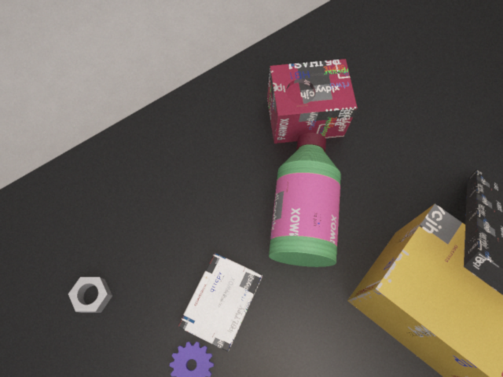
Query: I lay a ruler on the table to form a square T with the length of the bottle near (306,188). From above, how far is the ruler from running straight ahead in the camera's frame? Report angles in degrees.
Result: 83°.
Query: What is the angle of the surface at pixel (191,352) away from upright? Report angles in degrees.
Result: 90°.
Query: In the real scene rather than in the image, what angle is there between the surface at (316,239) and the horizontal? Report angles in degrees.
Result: 15°.
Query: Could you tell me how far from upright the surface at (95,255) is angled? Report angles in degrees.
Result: 90°.
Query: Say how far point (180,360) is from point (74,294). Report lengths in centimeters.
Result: 12 cm.
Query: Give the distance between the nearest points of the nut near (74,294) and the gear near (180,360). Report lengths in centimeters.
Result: 8 cm.
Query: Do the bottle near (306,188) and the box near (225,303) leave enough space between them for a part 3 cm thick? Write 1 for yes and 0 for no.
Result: 0
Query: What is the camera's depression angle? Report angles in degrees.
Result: 70°.
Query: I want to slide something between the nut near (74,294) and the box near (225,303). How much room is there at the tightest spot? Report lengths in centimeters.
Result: 8 cm.
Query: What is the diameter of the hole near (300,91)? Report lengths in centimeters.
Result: 3 cm.
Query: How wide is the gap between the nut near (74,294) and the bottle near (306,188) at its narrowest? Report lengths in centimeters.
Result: 16 cm.
